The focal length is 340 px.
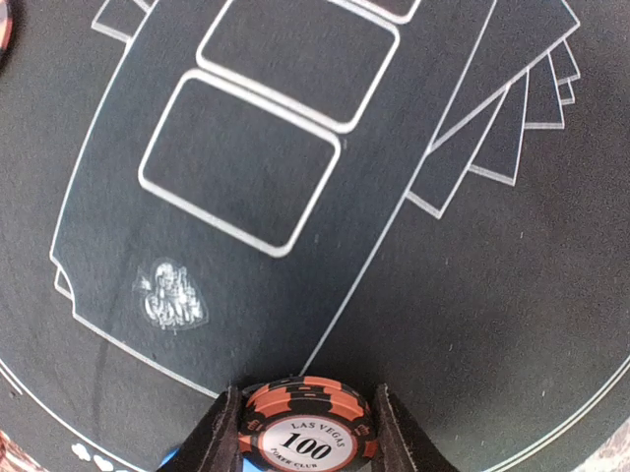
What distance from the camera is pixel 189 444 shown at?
0.063 metres

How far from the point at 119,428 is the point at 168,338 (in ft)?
0.163

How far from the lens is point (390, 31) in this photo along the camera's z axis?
3.00 inches

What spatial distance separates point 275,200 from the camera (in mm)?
84

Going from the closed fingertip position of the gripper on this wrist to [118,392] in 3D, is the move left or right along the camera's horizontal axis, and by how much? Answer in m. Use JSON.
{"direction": "left", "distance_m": 0.064}

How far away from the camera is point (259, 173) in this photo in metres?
0.083

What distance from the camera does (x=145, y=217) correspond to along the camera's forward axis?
84mm

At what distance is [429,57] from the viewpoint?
0.254 ft

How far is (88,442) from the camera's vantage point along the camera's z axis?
0.325 ft

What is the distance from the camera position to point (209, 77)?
7.8 cm

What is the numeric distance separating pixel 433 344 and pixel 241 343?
0.056 m

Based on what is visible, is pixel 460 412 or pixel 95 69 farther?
pixel 460 412

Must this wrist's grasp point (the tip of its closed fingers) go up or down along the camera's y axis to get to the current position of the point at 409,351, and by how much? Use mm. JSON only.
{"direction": "up", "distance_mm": 18}

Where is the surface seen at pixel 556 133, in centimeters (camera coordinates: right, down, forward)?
(7.8, -3.2, 8.1)

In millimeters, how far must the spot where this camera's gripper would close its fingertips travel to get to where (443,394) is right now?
44

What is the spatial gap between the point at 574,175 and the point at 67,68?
0.530 ft

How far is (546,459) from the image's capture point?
0.106m

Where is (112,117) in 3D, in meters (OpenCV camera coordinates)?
(-0.053, -0.033, 0.079)

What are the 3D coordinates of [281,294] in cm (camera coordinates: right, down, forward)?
(-0.7, 1.5, 8.8)

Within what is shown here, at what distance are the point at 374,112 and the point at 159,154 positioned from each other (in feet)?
0.185

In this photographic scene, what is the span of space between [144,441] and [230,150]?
105 millimetres

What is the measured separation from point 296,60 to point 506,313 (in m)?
0.095

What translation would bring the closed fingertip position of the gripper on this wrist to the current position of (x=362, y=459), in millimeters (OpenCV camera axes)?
(16, 14, -10)
